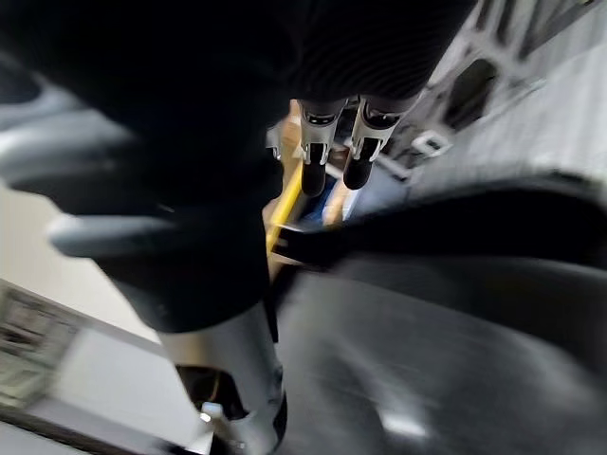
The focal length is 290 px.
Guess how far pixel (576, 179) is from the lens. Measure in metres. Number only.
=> 0.125
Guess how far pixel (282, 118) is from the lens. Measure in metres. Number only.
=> 0.062
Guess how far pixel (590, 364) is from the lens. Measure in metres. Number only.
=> 0.106
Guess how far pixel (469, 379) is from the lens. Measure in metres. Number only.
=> 0.135
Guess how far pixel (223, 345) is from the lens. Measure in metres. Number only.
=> 0.070
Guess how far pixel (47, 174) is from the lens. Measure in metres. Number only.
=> 0.049
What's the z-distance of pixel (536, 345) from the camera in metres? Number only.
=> 0.125
